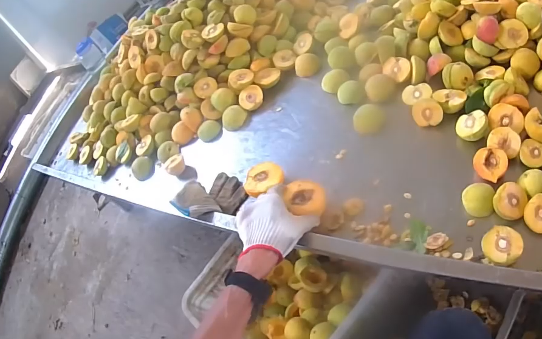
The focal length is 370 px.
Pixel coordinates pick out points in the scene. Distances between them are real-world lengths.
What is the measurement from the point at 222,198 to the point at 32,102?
388.3cm

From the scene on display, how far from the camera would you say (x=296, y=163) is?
0.761m

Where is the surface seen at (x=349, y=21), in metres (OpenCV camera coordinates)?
(0.180, -0.378, 0.882)

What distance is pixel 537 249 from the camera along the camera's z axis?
0.434 meters

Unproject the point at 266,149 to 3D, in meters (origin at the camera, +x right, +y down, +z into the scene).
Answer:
(-0.010, -0.043, 0.822)

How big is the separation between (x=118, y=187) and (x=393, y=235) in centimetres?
75.8

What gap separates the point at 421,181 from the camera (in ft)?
2.017

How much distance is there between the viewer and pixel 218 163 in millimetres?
871

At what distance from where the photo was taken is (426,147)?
0.646 metres

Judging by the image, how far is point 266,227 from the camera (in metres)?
0.536

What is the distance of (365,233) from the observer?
1.960 feet

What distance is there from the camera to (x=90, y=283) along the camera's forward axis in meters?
1.450

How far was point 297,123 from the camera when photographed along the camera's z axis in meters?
0.826

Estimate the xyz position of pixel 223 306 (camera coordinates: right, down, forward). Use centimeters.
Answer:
(-6.8, 17.1, 45.5)
